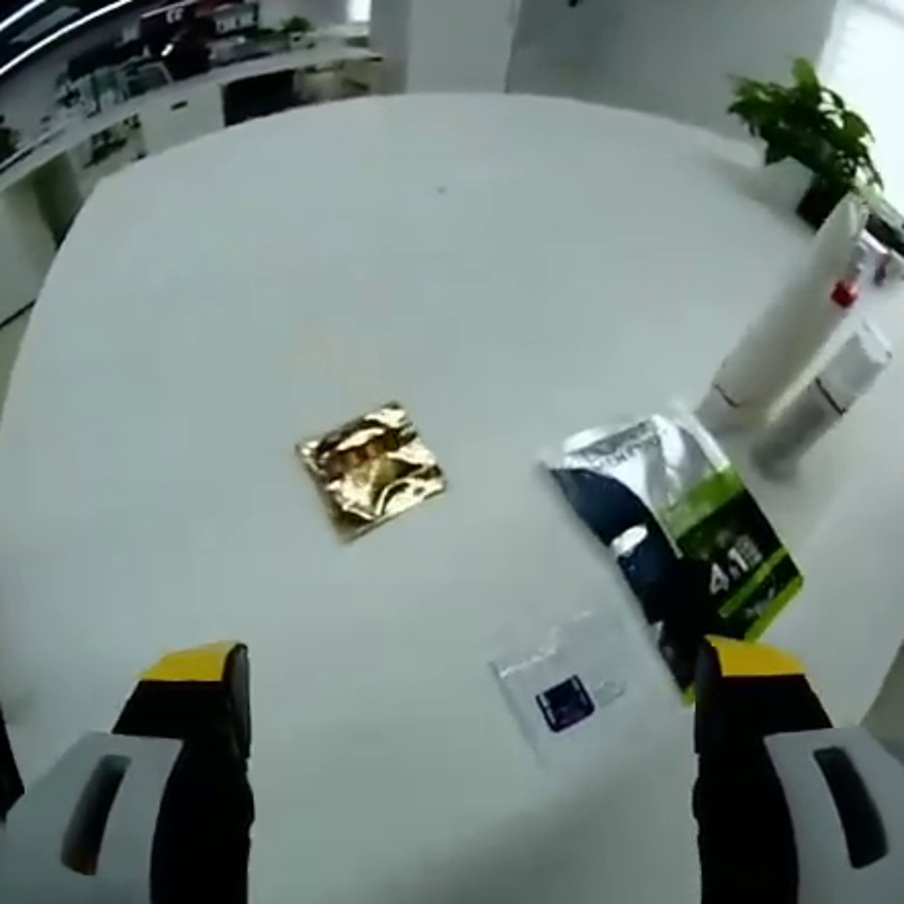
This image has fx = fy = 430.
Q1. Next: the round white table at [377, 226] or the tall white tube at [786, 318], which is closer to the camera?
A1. The tall white tube.

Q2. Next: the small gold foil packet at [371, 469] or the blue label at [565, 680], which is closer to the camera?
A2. The blue label.

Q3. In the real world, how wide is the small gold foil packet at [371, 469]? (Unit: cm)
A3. 5.9 centimetres.

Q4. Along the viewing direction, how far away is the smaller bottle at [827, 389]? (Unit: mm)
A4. 177 millimetres.

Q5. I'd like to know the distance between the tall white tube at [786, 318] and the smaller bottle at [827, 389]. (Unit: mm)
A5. 50 millimetres.

